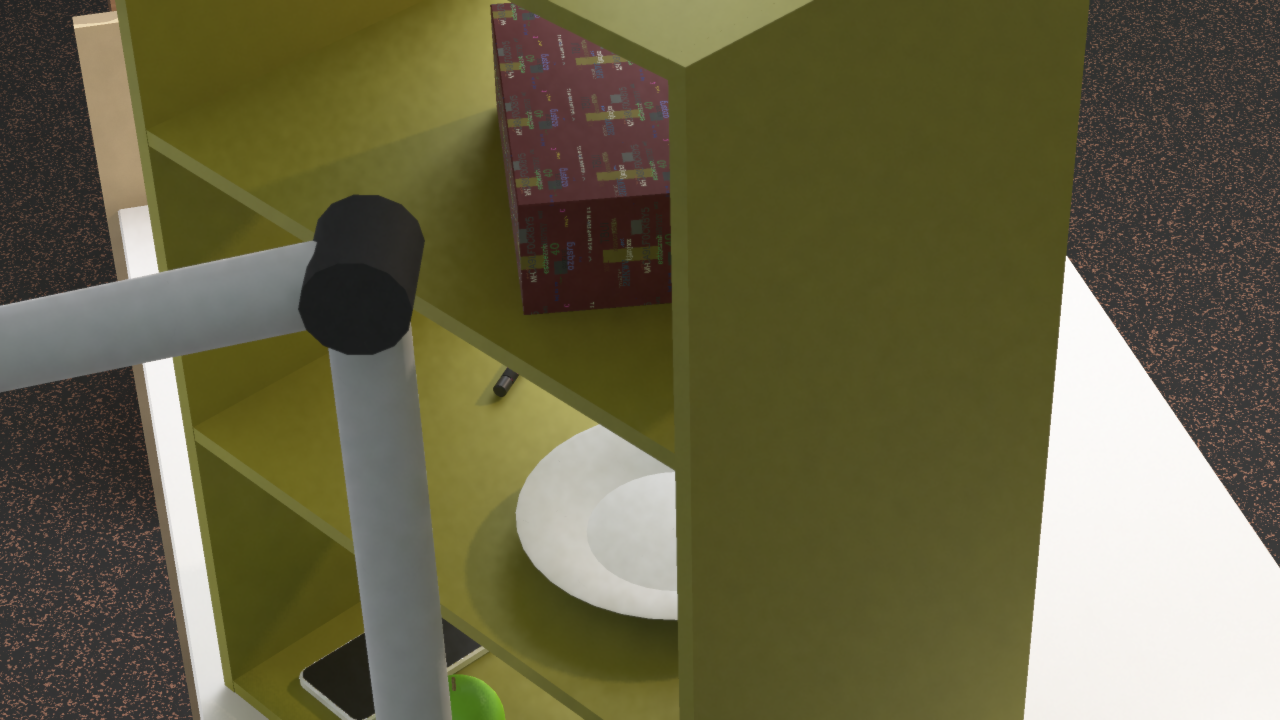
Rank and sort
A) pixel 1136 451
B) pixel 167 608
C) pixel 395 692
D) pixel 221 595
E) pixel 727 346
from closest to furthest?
pixel 727 346
pixel 395 692
pixel 221 595
pixel 1136 451
pixel 167 608

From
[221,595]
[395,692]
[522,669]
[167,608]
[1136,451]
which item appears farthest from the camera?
[167,608]

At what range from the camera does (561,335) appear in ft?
4.360

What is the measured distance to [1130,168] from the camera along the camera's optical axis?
3730 mm

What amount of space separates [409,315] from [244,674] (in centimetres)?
63.8

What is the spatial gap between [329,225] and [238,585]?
0.568 meters

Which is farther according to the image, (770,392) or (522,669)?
(522,669)

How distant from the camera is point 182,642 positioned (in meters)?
2.546

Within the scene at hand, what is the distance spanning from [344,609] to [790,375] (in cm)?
62.8

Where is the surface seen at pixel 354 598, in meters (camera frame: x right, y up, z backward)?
(-0.198, -0.166, -1.813)

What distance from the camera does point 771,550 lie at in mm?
1328

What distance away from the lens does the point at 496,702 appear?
167.2cm

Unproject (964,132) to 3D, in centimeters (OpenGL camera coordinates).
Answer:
(16.1, 11.3, -129.2)

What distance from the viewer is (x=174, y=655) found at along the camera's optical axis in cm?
295.6

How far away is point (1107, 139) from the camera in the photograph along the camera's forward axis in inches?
149.36

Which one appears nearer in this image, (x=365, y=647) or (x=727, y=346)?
(x=727, y=346)

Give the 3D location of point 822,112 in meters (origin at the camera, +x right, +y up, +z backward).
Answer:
(0.084, 0.114, -1.199)

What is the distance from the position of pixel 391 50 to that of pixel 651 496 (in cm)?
31.0

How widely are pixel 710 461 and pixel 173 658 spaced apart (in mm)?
1812

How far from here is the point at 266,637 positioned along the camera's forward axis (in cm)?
176.4

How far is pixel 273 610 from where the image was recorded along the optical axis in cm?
175.7

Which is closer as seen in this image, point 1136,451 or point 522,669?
point 522,669

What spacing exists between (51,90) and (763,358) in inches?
114.72
